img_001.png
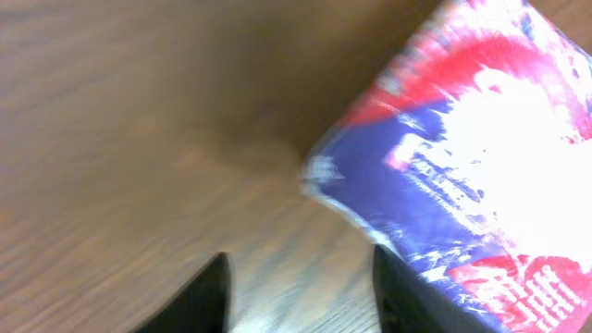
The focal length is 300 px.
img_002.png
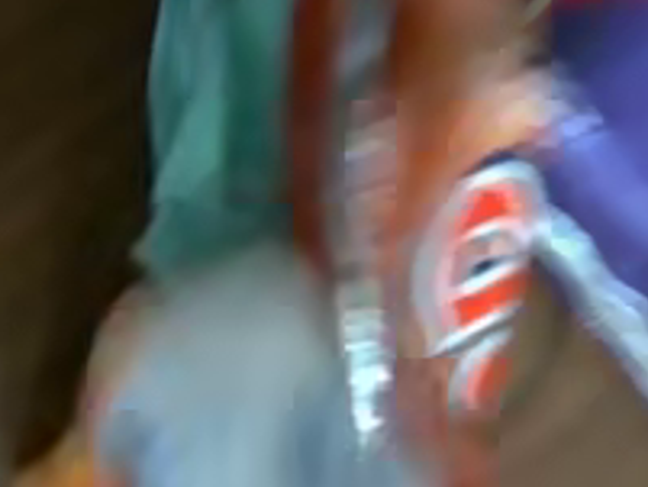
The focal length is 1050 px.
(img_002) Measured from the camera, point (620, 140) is 0.16 meters away.
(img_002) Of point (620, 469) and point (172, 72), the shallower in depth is point (172, 72).
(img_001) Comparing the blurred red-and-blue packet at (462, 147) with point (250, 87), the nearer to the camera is the blurred red-and-blue packet at (462, 147).
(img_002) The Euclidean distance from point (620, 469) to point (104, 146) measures 0.13 meters.
